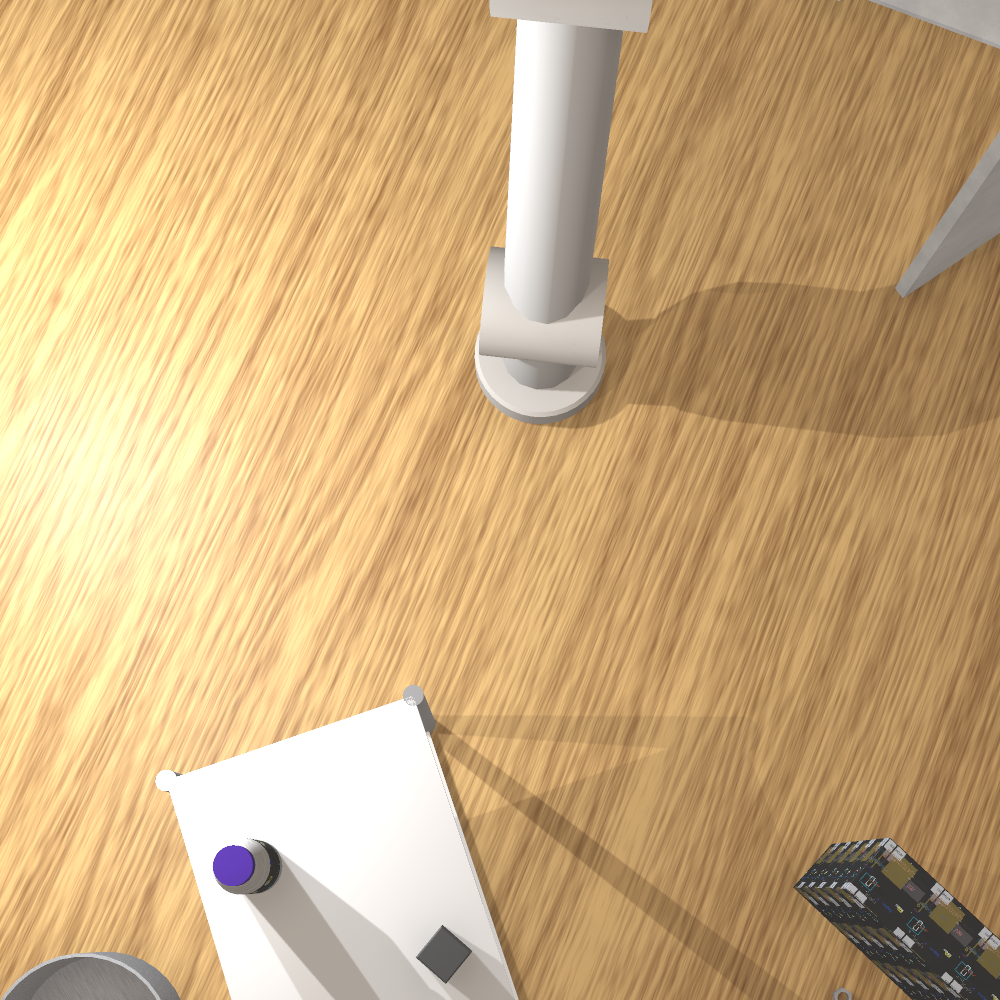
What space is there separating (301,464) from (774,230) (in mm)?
558

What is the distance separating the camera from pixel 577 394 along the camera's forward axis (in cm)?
169.5

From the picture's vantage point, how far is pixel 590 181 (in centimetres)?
135.3

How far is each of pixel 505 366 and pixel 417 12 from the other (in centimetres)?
42.9

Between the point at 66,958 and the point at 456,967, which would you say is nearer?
the point at 456,967

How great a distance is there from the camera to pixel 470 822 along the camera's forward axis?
163.4 cm

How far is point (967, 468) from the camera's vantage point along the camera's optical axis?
1714 millimetres

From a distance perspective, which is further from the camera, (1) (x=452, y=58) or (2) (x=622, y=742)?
(1) (x=452, y=58)

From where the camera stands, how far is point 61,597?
1.68m

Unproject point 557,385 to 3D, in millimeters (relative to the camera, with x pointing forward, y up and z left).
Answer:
(1697, 117, -59)

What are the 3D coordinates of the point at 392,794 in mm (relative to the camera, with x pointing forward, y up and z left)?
(1380, -244, 89)

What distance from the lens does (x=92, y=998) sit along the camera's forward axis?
1594 mm

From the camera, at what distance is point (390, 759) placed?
1.39m

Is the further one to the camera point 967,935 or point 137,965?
point 137,965

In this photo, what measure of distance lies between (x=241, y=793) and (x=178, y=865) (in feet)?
0.94

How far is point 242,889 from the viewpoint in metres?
1.27

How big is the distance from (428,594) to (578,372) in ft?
0.90

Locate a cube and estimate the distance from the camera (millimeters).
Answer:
(444, 954), 1321 millimeters
